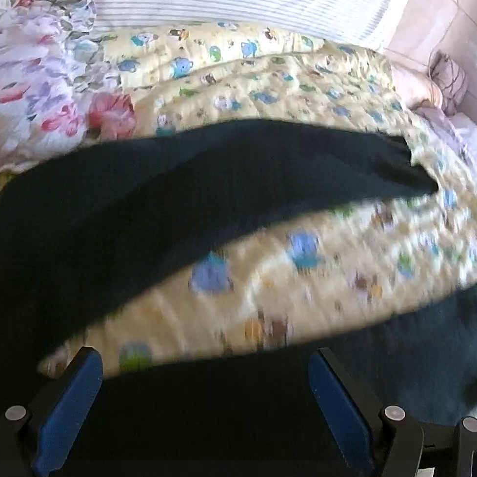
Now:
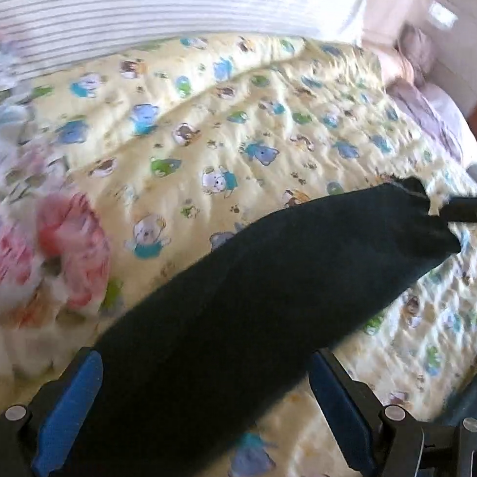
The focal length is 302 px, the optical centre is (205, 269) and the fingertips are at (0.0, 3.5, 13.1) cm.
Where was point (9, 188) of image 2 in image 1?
[76, 84]
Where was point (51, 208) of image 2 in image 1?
[102, 100]
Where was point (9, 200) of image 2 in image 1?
[74, 89]
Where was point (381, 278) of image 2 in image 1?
[353, 181]
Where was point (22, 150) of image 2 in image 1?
[89, 67]
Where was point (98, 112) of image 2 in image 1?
[148, 57]
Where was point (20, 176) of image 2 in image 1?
[85, 80]
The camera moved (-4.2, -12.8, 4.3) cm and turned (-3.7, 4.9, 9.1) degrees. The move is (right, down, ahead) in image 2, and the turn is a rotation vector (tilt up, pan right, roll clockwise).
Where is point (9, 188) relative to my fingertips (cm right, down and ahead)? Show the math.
Same point in image 1: (76, 84)
Lens distortion: too large to triangulate
Depth by eye ≈ 18.9 cm
Right of the camera ≈ -14.9 cm
Down from the camera ≈ -6.2 cm
Offset = (right, down, depth) - fingertips = (-14.9, -6.2, 18.9) - (0.0, 3.5, 13.1) = (-14.9, -9.7, 5.8) cm
Would closing now pinch that exact spot? no
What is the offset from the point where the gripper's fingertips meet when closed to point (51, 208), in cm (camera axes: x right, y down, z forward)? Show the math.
Same point in image 1: (102, 100)
Lens distortion: too large to triangulate
Depth by eye ≈ 20.2 cm
Right of the camera ≈ -11.5 cm
Down from the camera ≈ -4.5 cm
Offset = (right, down, depth) - fingertips = (-11.5, -4.5, 20.2) - (0.0, 3.5, 13.1) = (-11.5, -8.0, 7.1) cm
Would closing now pinch that exact spot? no
